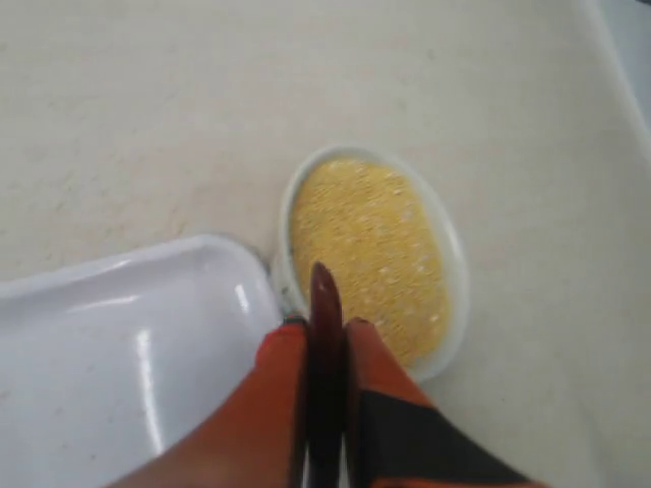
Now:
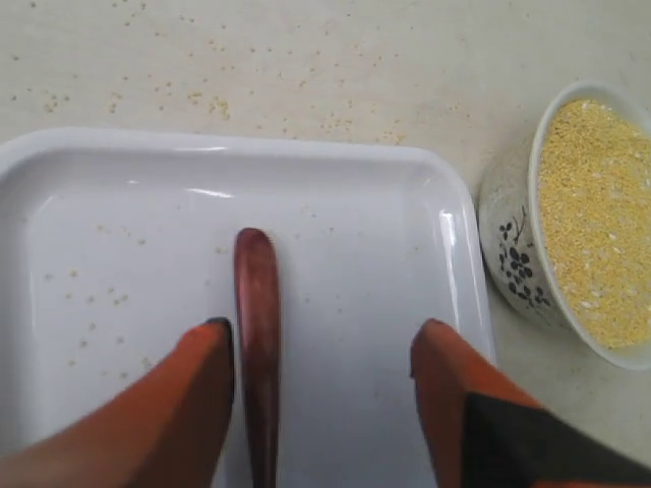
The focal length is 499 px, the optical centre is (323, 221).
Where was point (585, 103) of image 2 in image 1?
[333, 164]
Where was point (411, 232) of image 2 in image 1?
[209, 312]
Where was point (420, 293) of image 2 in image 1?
[229, 365]
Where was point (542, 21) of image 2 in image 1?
[311, 77]
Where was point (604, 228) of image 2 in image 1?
[376, 264]
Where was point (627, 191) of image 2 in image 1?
[391, 226]
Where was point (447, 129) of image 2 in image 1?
[231, 203]
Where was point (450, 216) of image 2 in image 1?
[241, 287]
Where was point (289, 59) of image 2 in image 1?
[41, 188]
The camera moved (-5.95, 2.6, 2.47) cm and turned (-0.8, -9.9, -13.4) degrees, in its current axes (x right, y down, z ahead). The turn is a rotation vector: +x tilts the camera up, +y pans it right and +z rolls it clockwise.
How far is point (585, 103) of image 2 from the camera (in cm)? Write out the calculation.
Same point in image 1: (333, 164)
Lens distortion: small
Corrected for the turn = (333, 164) rotated by (0.8, 9.9, 13.4) degrees = (434, 170)
Disparity in x = 434 − 585 = -151 px
Pixels from centre = 434 − 323 = 111 px
Depth = (focal length × move right − pixels from centre × move ahead) ÷ disparity = (499 × (-5.95) − 111 × 2.47) ÷ (-151) = (-2969.05 − 274.17) ÷ (-151) = -3243.22 ÷ (-151) = 21.5 cm
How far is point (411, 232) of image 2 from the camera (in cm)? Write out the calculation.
Same point in image 1: (209, 312)
Lens distortion: small
Corrected for the turn = (209, 312) rotated by (0.8, 9.9, 13.4) degrees = (280, 284)
Disparity in x = 280 − 411 = -131 px
Pixels from centre = 280 − 323 = -43 px
Depth = (focal length × move right − pixels from centre × move ahead) ÷ disparity = (499 × (-5.95) − (-43) × 2.47) ÷ (-131) = (-2969.05 − (-106.21)) ÷ (-131) = -2862.84 ÷ (-131) = 21.9 cm
